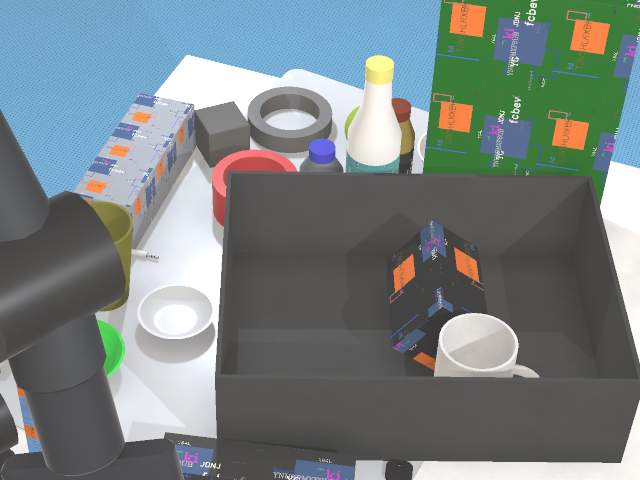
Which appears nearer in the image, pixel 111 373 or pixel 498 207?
pixel 111 373

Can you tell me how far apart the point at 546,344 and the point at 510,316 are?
0.054 m

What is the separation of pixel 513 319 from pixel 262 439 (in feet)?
1.098

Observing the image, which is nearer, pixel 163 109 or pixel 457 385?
pixel 457 385

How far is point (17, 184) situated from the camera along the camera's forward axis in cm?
82.8

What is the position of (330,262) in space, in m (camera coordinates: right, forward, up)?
(0.012, 1.513, -0.026)

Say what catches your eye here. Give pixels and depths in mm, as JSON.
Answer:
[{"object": "box", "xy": [431, 289], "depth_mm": 1355}, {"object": "bowl", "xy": [176, 311], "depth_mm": 1446}]

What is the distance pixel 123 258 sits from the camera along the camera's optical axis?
140.3 cm

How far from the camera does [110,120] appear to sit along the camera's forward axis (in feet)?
9.980

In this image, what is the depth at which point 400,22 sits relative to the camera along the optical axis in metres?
3.379

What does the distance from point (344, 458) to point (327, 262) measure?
0.309 meters

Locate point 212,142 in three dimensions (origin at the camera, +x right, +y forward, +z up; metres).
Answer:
(-0.130, 1.608, 0.118)

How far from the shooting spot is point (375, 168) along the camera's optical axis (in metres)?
1.469

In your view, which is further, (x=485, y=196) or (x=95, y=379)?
(x=485, y=196)

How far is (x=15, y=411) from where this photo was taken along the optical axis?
134.1cm

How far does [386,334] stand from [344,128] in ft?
1.203

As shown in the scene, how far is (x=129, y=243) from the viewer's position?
1.400 m

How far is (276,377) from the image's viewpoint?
122.7 centimetres
